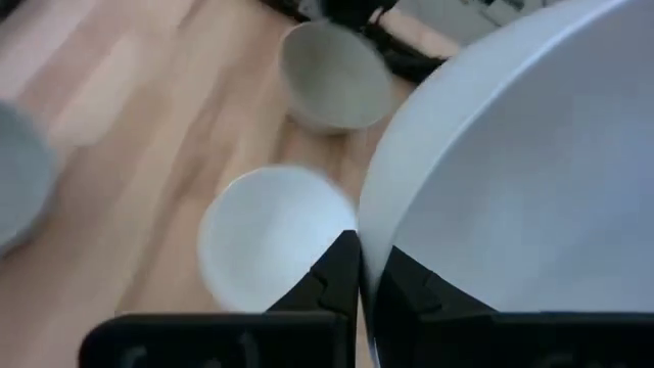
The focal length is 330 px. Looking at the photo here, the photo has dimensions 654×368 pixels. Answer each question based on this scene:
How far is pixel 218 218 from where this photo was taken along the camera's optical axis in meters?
0.329

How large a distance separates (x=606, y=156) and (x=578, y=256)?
0.045m

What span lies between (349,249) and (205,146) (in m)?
0.353

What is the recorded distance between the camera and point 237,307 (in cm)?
34.0

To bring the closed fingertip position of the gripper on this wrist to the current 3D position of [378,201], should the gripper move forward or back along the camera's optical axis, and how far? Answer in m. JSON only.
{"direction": "back", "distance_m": 0.017}

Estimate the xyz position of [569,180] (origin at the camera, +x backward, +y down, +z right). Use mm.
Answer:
(-130, -3, 95)

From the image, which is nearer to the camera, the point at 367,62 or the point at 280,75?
the point at 280,75

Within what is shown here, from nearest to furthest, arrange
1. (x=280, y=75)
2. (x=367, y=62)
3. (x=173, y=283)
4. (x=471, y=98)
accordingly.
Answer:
(x=471, y=98), (x=173, y=283), (x=280, y=75), (x=367, y=62)

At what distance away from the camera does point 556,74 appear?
10.2cm

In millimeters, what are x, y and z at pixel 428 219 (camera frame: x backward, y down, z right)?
(-119, 11, 36)

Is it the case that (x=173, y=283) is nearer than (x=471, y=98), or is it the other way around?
(x=471, y=98)

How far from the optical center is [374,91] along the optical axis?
51.1 centimetres

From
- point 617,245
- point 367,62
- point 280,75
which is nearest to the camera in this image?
point 617,245

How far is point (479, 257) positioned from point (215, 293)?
288 mm

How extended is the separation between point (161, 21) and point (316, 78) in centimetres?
21.9

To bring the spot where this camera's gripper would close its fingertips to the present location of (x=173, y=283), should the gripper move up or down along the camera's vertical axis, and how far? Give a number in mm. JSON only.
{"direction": "down", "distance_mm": 78}

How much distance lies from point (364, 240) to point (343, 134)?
407 millimetres

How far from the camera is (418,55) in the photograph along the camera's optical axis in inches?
23.98

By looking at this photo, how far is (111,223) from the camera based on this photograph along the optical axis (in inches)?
12.89

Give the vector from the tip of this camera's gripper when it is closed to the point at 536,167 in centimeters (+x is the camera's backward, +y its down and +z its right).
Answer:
(-1.5, -2.7, 6.9)

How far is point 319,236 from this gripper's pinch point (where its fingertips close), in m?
0.272

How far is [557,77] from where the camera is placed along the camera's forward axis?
4.09 inches

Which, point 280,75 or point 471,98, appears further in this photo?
point 280,75

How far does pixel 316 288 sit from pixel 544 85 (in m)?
0.097

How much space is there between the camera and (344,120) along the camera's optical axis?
0.495 meters

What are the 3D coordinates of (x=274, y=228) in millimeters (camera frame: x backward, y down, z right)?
(-380, 47, -64)

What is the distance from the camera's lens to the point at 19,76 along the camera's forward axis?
0.339 meters
